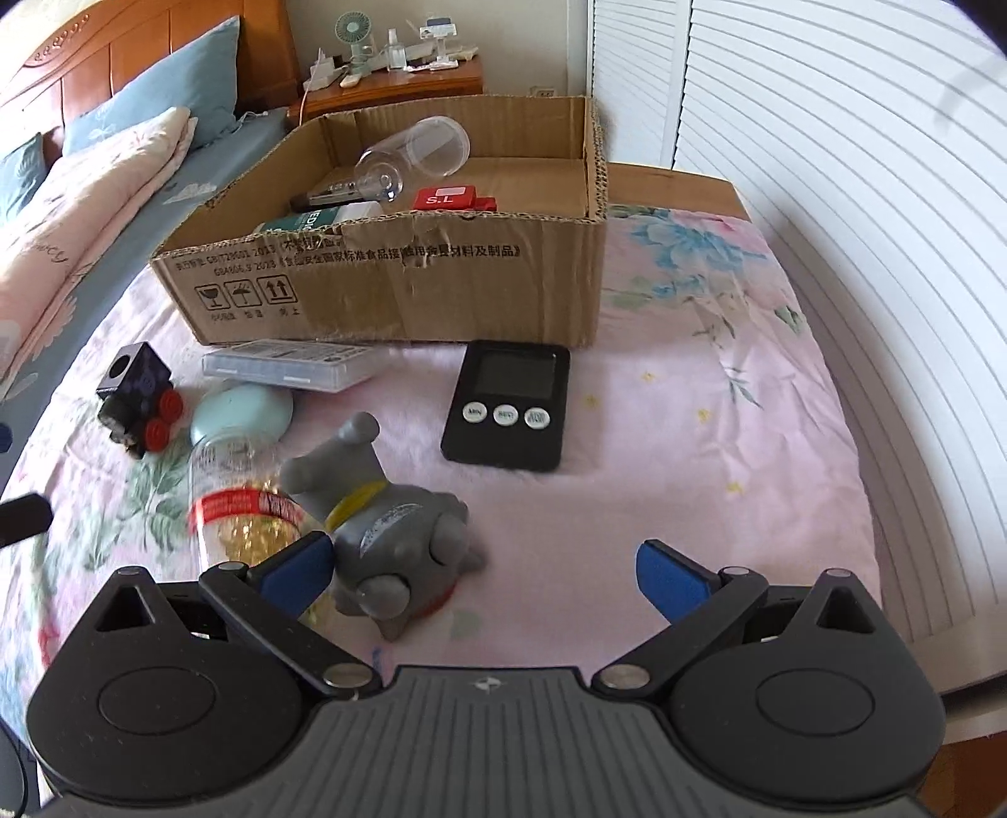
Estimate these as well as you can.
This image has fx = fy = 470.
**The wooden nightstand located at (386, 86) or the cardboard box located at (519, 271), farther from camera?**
The wooden nightstand, by depth.

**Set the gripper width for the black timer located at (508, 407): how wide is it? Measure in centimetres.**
Looks like 5.2 centimetres.

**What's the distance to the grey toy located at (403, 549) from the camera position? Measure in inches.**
Close to 5.1 inches.

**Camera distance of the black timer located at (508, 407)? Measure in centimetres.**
21.2 centimetres from the camera.

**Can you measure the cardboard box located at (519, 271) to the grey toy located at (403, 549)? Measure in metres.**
Roughly 0.131 metres.

